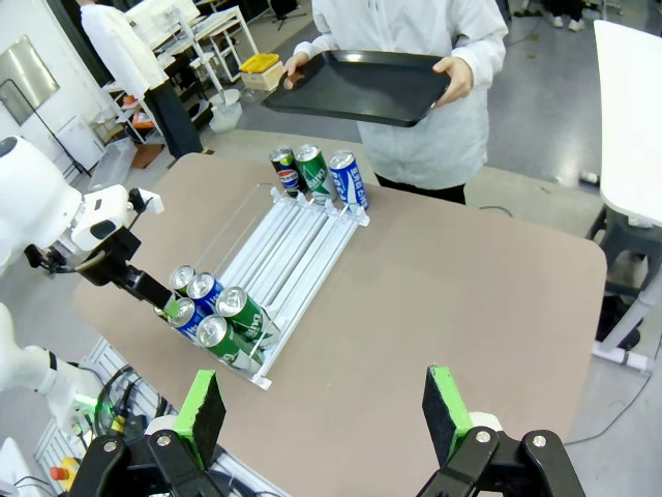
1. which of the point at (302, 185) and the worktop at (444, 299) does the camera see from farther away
The point at (302, 185)
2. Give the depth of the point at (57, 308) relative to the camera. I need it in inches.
93.0 in
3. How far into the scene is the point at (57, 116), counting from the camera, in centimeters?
321.7 cm
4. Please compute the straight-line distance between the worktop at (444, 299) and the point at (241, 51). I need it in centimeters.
440.4 cm
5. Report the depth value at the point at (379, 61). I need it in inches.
28.1 in
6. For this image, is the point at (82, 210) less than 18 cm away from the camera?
No
